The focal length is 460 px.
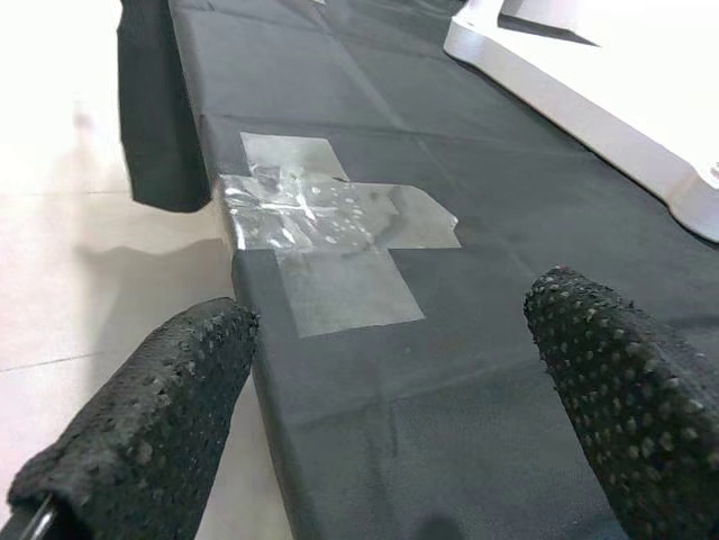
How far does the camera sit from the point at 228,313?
0.297 ft

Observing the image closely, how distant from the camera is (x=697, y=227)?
0.38 metres

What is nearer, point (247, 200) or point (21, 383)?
point (247, 200)

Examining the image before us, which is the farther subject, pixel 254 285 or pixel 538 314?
pixel 254 285

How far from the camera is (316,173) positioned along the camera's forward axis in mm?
288

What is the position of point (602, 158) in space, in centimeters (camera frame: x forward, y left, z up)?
(46.1, -24.0, 11.2)

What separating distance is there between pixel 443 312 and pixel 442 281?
2.2 centimetres

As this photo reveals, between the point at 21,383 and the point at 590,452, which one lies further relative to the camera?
the point at 21,383

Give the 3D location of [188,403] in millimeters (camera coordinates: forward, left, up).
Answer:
(69, 27, -20)

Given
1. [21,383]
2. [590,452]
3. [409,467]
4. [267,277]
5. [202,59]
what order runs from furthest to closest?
[21,383], [202,59], [267,277], [409,467], [590,452]

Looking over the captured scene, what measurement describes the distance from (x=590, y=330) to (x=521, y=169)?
33.3 cm

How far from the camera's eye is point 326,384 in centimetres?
18.1

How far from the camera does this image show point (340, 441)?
16.5 cm

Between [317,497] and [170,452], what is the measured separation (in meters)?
0.10

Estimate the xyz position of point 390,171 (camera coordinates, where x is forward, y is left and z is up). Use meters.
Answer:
(0.316, -0.018, 0.067)

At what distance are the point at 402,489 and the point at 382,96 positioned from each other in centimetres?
34.9

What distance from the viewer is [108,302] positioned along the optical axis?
0.98m

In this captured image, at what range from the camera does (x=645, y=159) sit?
0.42m

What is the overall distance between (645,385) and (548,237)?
0.853ft

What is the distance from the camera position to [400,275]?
0.788 feet

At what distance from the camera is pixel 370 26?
60.5 centimetres

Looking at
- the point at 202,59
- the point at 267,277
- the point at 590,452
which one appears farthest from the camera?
the point at 202,59

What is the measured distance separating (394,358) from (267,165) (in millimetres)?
147
